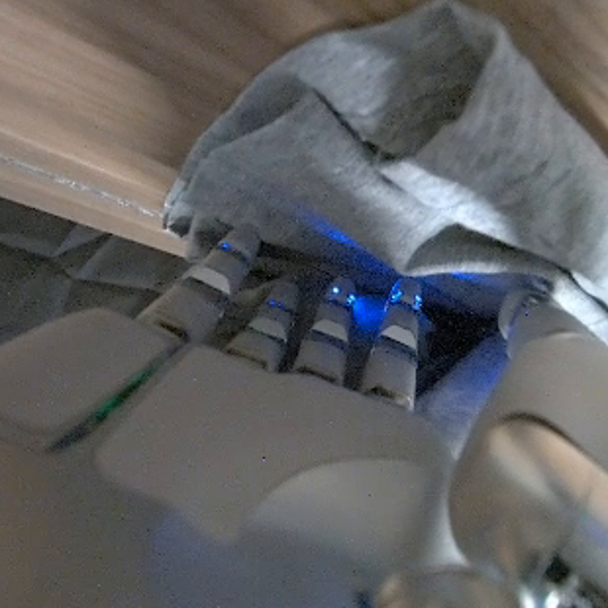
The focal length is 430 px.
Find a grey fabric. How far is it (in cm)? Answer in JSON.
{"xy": [428, 146], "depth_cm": 7.7}
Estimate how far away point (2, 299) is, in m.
0.492
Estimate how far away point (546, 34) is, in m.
0.072
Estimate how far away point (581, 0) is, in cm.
6.5
